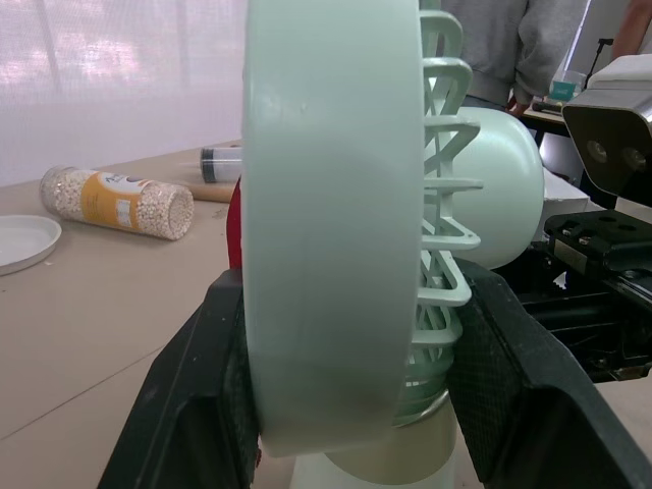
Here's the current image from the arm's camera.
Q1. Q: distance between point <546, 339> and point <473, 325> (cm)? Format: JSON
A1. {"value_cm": 1.2}

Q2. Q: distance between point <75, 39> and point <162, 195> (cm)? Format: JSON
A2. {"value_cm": 39.0}

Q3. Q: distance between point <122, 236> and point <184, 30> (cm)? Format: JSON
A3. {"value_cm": 50.4}

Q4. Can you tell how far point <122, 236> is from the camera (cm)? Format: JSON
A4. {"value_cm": 40.1}

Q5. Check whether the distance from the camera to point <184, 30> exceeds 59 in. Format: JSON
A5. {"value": false}

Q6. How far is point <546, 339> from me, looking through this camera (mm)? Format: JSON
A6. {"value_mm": 62}

